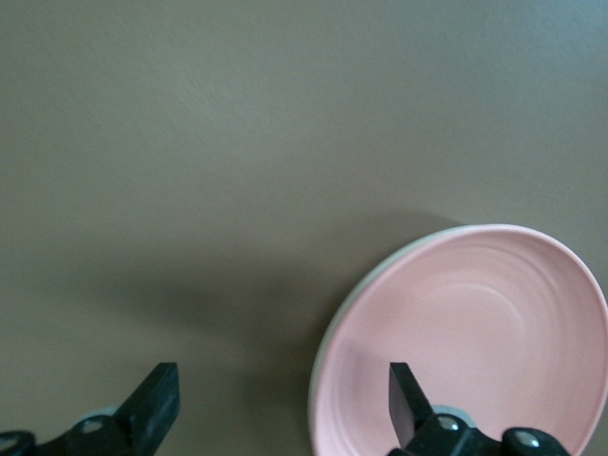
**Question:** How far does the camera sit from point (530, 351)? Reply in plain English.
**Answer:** Close to 23.8 cm.

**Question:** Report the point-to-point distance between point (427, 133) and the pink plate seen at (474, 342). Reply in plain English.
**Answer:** Close to 13.3 cm.

